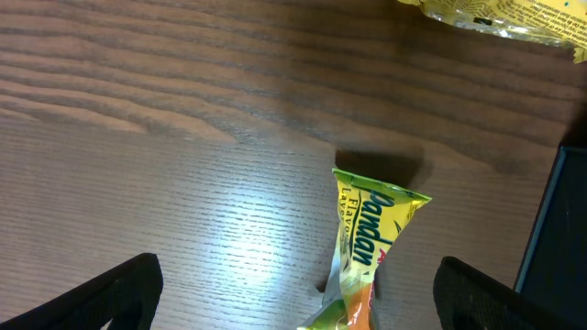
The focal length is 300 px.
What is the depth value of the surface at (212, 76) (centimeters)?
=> Around 18.4 centimeters.
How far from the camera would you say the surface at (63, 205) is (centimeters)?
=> Around 21.0 centimeters.
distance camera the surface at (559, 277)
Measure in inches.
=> Around 6.7 inches.
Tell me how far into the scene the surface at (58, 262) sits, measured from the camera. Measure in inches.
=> Around 8.6 inches.
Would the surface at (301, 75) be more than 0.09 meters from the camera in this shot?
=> Yes.
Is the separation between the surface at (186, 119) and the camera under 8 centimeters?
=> No.
